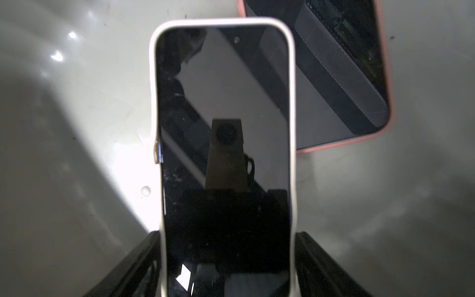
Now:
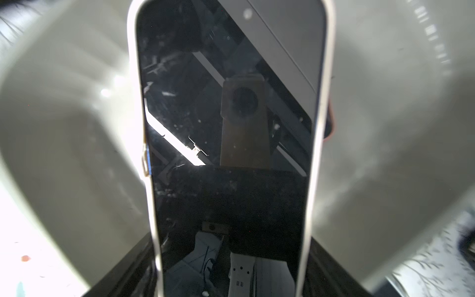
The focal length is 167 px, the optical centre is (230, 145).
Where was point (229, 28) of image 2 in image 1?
moved
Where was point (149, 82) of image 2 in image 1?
moved
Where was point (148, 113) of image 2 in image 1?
moved
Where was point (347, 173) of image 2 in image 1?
[404, 187]
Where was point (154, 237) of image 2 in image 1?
moved
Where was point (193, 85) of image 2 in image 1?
moved
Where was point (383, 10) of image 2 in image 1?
out of view
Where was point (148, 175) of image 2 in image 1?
moved
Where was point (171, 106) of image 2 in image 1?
moved
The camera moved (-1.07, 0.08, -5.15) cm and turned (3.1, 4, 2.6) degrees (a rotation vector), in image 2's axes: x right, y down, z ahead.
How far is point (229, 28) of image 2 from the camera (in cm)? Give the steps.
Match in image 1: it moved, so can't triangulate
Depth ≈ 6.3 cm
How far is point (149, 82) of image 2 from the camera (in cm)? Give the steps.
Match in image 1: it moved, so can't triangulate
Depth ≈ 6.8 cm
